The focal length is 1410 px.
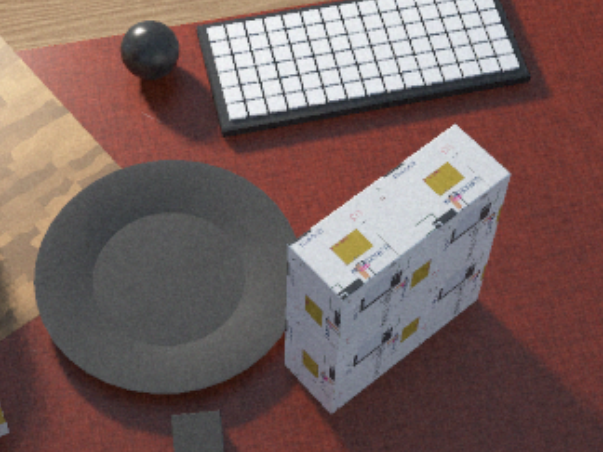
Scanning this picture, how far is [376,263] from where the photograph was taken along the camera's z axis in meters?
1.02

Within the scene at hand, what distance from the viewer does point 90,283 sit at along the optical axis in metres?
1.23

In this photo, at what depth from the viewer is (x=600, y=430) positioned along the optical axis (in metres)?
1.17

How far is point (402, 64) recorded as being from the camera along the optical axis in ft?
4.42

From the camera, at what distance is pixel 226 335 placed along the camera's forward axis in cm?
120.2

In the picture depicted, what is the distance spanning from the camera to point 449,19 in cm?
137.8

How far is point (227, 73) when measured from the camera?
133.7 cm

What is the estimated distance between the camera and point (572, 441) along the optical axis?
116.8 centimetres

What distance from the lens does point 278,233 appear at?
1249 millimetres
